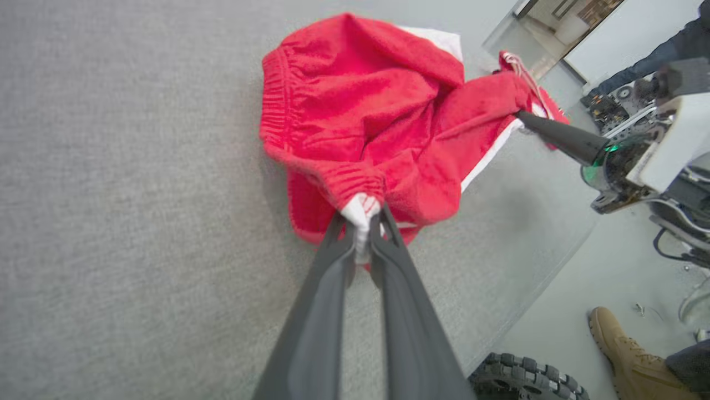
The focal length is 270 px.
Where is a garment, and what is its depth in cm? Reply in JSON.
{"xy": [360, 117], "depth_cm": 19.2}
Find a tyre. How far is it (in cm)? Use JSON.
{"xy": [521, 380], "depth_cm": 45.4}
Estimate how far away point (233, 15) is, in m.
0.250
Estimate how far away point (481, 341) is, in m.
0.213
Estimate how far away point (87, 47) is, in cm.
16.7
